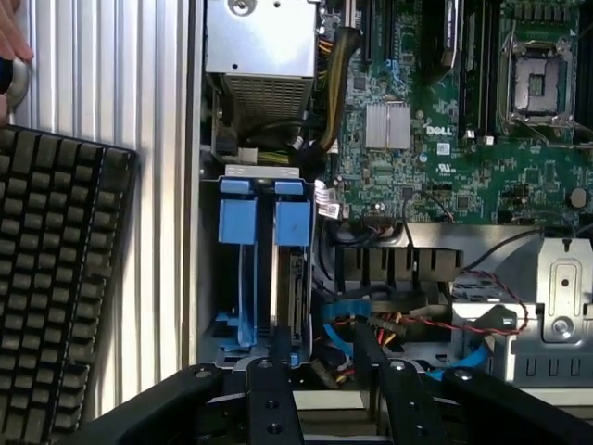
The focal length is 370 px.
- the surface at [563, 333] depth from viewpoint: 29.7 cm.
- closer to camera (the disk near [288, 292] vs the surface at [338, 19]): The disk near [288, 292].
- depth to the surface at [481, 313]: 29.4 cm.
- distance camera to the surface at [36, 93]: 36.4 cm.
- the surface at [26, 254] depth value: 33.7 cm.
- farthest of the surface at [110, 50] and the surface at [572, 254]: The surface at [110, 50].
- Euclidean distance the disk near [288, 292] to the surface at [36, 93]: 33.8 cm.
